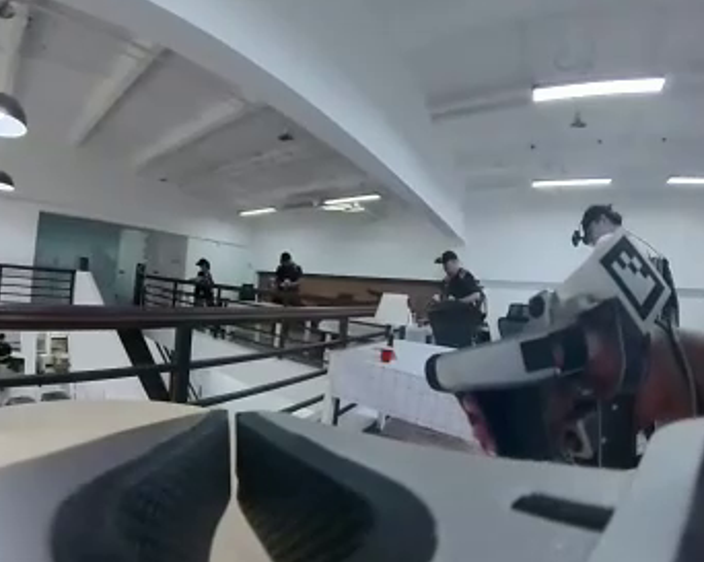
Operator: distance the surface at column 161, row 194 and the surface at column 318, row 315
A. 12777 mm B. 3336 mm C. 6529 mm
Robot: C. 6529 mm
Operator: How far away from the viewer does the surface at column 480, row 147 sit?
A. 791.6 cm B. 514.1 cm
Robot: B. 514.1 cm
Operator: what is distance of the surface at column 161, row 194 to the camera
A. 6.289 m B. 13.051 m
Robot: A. 6.289 m
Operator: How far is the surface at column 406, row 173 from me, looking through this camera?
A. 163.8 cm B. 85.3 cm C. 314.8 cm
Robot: C. 314.8 cm
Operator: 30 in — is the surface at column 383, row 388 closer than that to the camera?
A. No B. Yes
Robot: A. No
